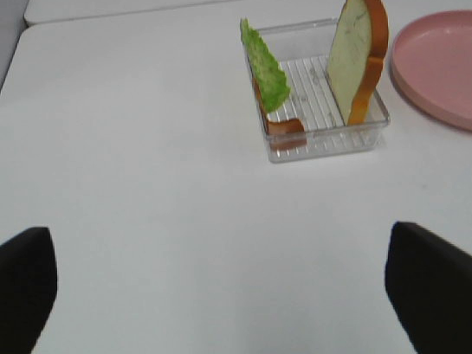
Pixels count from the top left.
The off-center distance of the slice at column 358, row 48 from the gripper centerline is 0.152 m right.
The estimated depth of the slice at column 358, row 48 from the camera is 0.455 m.
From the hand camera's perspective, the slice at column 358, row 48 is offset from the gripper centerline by 0.004 m up.
